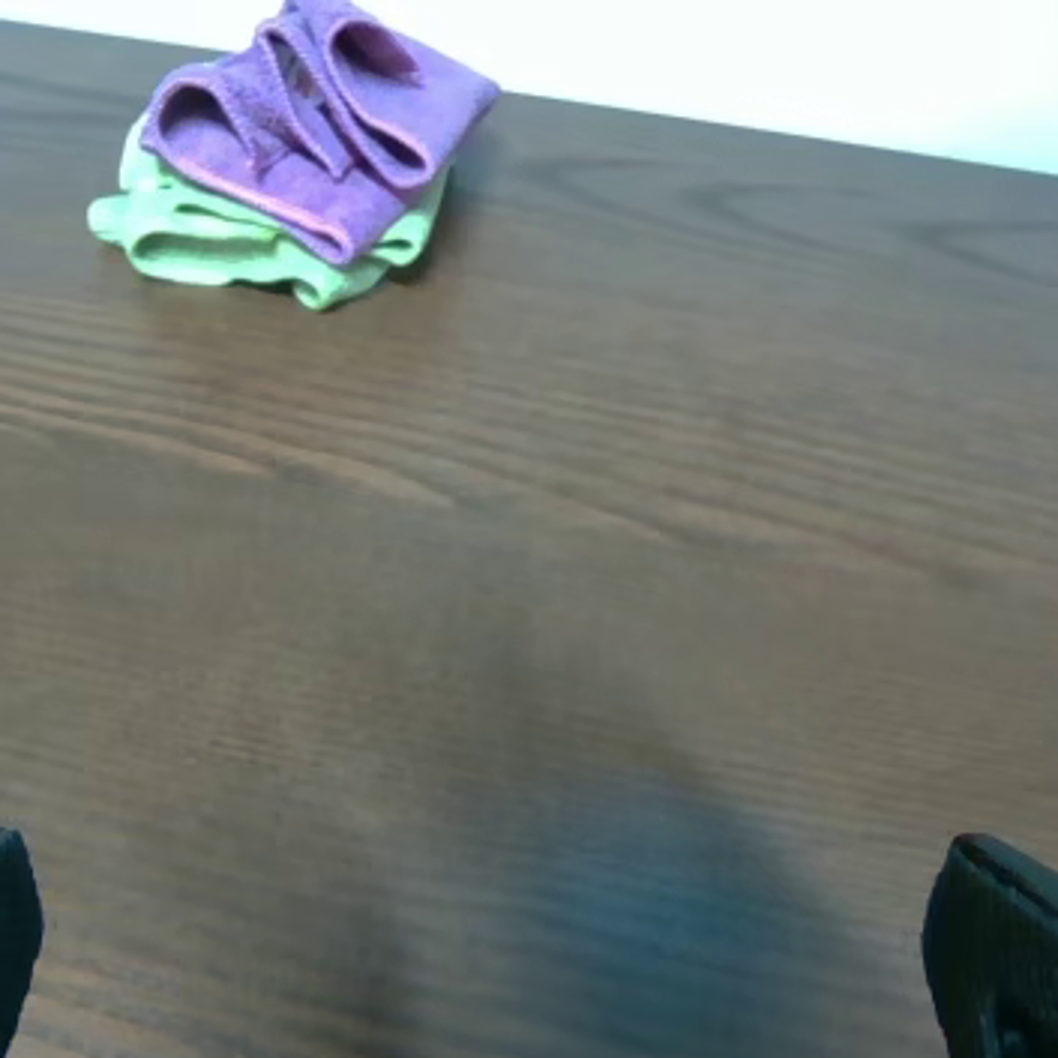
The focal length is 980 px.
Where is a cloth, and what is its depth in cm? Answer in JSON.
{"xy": [310, 124], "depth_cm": 37.1}
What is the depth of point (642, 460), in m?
0.348
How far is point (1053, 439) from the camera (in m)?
0.377
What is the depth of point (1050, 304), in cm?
45.2
